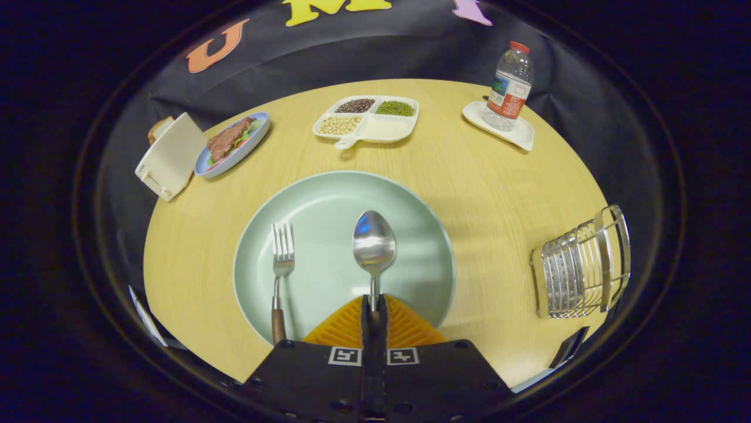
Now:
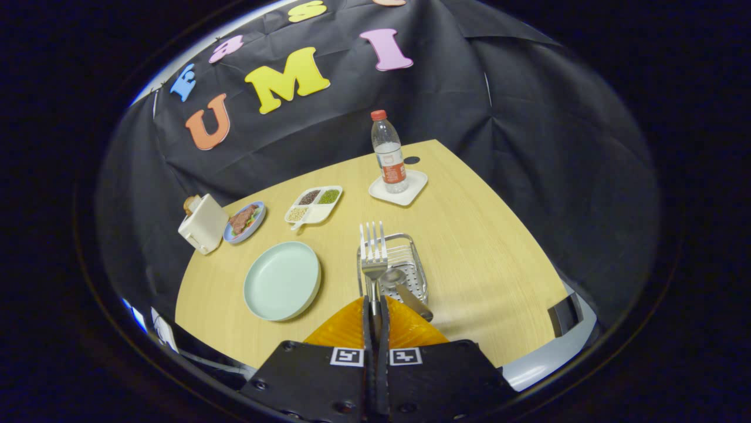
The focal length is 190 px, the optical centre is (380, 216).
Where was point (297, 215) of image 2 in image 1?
[340, 127]
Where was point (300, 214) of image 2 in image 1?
[346, 126]
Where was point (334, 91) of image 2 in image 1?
[394, 14]
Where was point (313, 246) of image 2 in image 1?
[393, 179]
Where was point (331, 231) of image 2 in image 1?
[418, 160]
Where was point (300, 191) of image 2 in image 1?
[333, 100]
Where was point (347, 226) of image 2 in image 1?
[448, 156]
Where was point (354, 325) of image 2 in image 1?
on the gripper
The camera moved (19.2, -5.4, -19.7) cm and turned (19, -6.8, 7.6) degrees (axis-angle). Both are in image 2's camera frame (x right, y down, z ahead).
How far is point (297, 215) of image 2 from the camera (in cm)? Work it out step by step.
In image 1: (340, 127)
Lens distortion: too large to triangulate
Estimated depth ≈ 50.0 cm
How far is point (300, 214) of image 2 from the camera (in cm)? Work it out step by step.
In image 1: (346, 126)
Lens distortion: too large to triangulate
Estimated depth ≈ 49.9 cm
